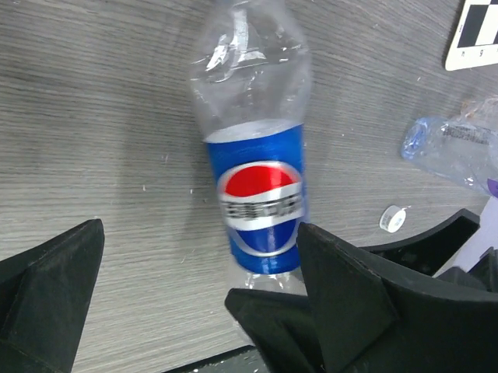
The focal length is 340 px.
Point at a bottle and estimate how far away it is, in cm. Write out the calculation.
Position in the image: (480, 157)
Edge pixels: (465, 185), (486, 128)
Size in pixels = sqrt((486 - 465)**2 + (185 - 128)**2) = 61 px
Real size ~ 5.5 cm
Depth = focal length * real size / size in pixels = 340 * 5.5 / 61 = 30.7 cm
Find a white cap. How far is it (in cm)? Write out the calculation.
Position in the image: (393, 217)
Edge pixels: (386, 231), (399, 206)
Size in pixels = sqrt((399 - 386)**2 + (231 - 206)**2) = 28 px
Real size ~ 3.1 cm
Depth = focal length * real size / size in pixels = 340 * 3.1 / 28 = 37.6 cm
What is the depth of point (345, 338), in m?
0.100
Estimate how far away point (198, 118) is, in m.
0.205
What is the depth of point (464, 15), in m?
0.308
